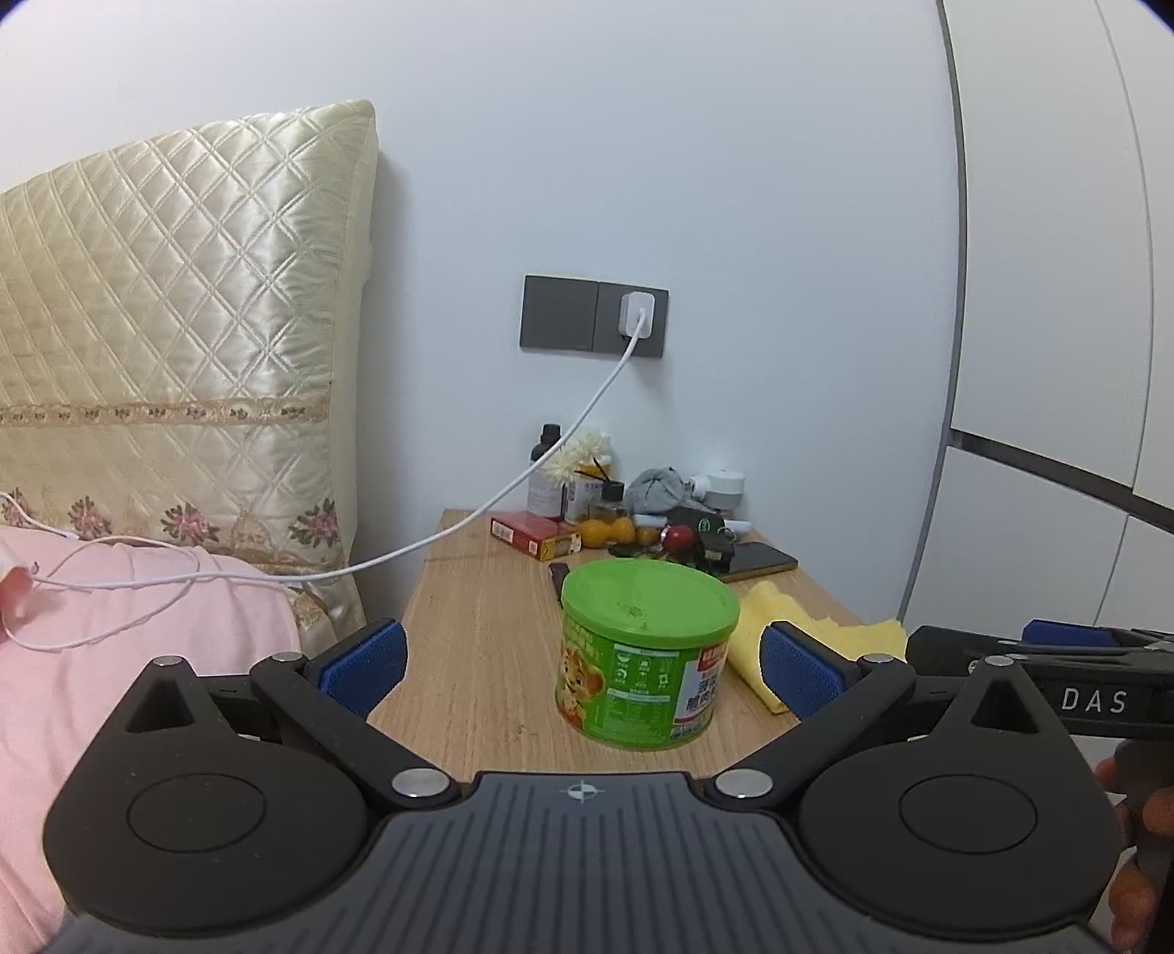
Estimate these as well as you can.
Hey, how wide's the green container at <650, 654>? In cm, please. My estimate is 9.2 centimeters.
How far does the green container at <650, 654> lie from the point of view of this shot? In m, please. Roughly 0.268 meters from the viewpoint.
